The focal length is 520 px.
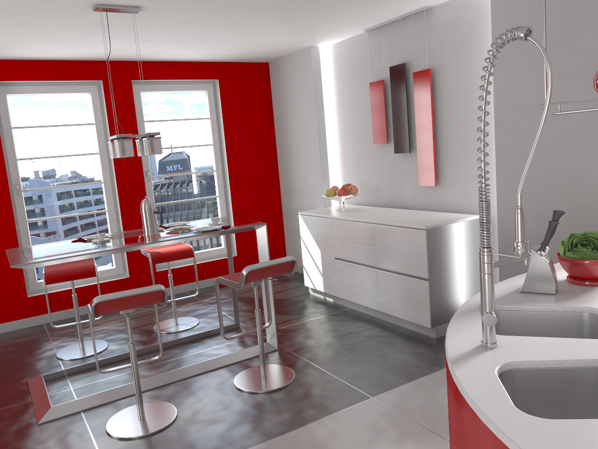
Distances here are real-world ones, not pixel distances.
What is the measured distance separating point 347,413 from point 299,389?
0.45m

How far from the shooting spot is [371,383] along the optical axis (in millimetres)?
3339

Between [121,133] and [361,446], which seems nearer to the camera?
[361,446]

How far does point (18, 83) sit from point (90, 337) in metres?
2.60

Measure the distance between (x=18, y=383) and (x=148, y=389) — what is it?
110cm

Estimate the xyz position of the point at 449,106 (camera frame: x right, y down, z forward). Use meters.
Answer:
(1.26, -0.99, 4.33)

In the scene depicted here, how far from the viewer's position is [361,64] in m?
5.21

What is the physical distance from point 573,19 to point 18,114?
486 cm

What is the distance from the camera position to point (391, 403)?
3.06m

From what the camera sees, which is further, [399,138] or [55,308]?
[55,308]

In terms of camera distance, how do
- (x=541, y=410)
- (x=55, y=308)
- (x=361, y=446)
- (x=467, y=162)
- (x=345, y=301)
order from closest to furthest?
(x=541, y=410) → (x=361, y=446) → (x=467, y=162) → (x=345, y=301) → (x=55, y=308)

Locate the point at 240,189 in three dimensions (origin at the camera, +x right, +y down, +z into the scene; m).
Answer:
(-0.71, -0.42, 6.29)

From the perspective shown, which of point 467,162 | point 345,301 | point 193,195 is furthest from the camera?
point 193,195

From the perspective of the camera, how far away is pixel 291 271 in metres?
3.40

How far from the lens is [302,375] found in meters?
3.55

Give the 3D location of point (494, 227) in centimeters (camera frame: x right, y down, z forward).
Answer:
(156, 3, 413)

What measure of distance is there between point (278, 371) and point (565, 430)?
2.65 metres

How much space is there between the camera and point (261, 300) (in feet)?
17.7

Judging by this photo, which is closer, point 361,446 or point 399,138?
point 361,446

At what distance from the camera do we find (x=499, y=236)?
3.85 m

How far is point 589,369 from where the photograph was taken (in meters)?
1.45

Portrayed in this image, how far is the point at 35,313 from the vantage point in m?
5.23

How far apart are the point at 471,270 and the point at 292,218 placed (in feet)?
9.01
